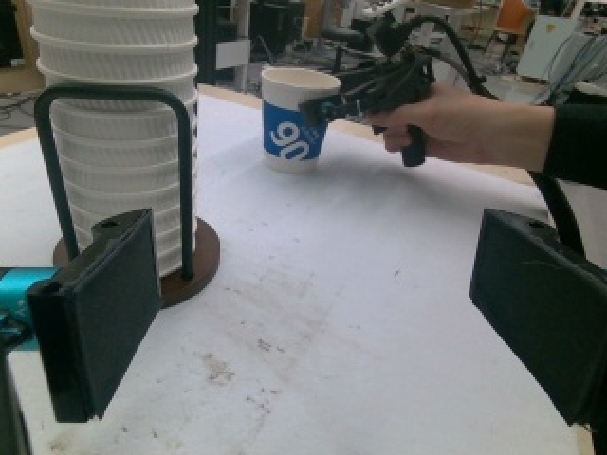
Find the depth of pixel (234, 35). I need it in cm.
286.6 cm.

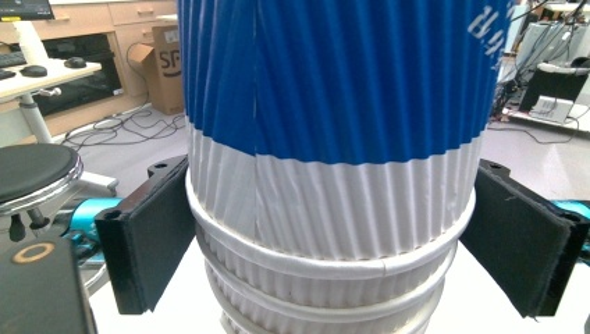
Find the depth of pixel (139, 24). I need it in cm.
238.1 cm.

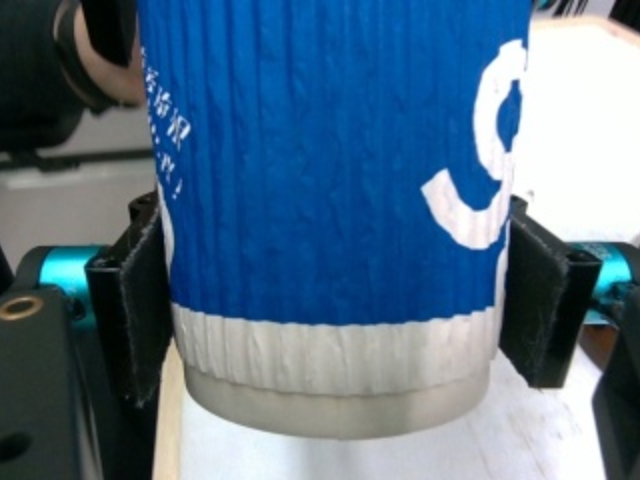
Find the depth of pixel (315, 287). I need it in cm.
7.3 cm.

